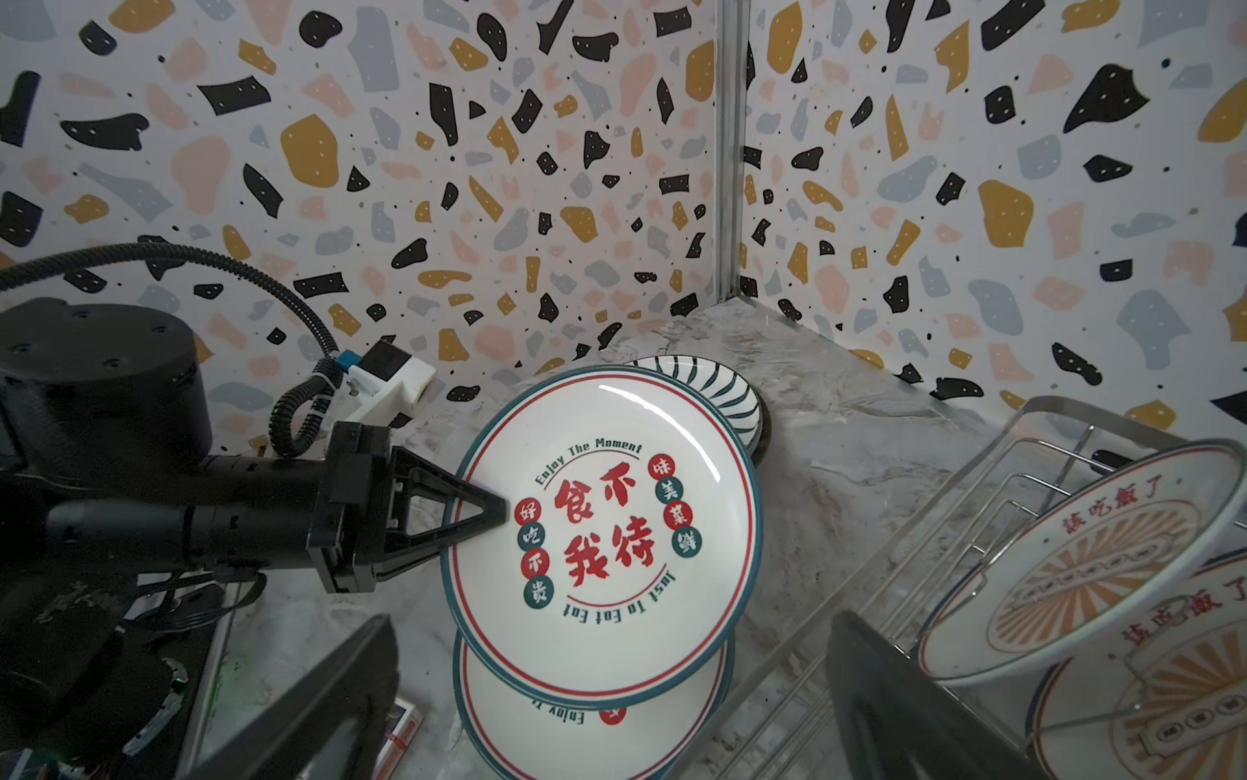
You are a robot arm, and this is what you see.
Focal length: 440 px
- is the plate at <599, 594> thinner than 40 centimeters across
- Yes.
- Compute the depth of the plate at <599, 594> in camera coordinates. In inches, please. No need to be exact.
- Its depth is about 10 inches.
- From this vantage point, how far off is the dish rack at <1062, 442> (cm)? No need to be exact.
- Estimated at 42 centimeters.
